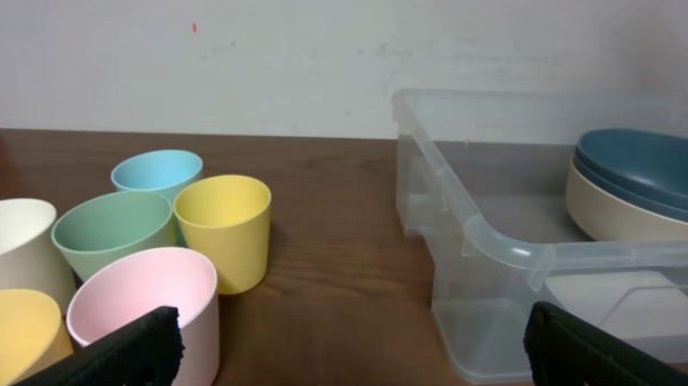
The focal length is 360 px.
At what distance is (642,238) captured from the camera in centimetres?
32.5

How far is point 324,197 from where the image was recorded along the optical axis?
0.455 meters

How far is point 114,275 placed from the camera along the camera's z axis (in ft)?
0.745

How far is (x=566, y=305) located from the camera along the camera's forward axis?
0.199 meters

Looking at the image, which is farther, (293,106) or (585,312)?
(293,106)

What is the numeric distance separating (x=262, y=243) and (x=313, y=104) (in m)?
0.329

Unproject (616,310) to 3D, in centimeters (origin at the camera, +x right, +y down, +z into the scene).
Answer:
(15.9, 6.9, 20.8)

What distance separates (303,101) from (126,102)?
0.941 ft

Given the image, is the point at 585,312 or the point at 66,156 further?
the point at 66,156

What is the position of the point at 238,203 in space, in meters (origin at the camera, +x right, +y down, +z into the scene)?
(-0.097, 0.009, 0.333)

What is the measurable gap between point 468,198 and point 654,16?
0.526m

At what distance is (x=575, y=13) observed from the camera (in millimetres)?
500

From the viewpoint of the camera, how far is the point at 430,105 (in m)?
0.385

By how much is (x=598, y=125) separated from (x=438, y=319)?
306 millimetres

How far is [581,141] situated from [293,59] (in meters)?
0.396

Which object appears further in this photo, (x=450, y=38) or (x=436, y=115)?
(x=450, y=38)

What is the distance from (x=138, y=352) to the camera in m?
0.077

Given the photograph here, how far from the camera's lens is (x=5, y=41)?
53.7 cm

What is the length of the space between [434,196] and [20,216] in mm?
319

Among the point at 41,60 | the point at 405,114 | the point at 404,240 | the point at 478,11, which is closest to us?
the point at 405,114

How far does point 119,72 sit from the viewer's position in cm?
55.7

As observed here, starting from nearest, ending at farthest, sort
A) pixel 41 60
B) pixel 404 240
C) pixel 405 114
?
pixel 405 114 < pixel 404 240 < pixel 41 60

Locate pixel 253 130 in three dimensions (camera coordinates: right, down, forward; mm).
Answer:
(-151, -104, 603)
